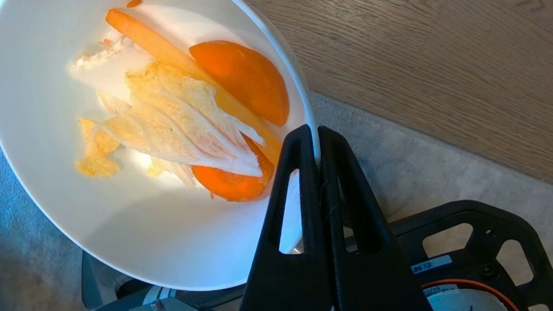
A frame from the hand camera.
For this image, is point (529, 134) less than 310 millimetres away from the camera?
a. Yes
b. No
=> b.
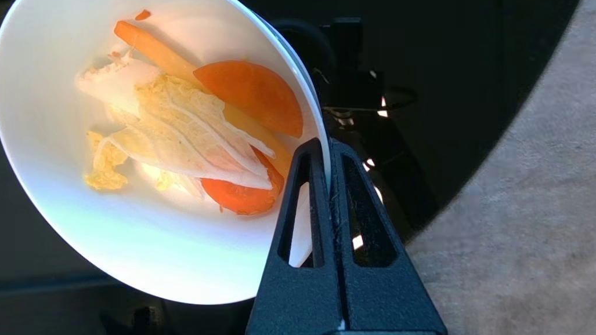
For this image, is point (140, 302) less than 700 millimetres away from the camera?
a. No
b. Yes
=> b.
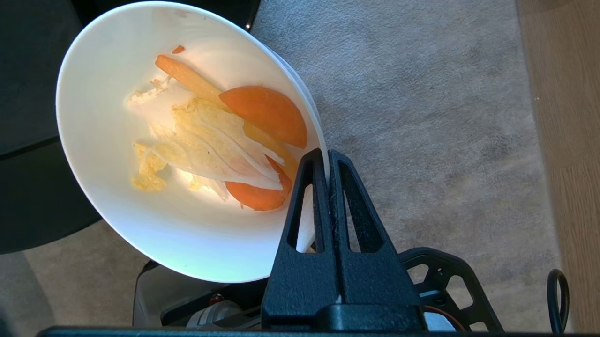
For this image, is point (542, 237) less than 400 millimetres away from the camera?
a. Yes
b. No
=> b.
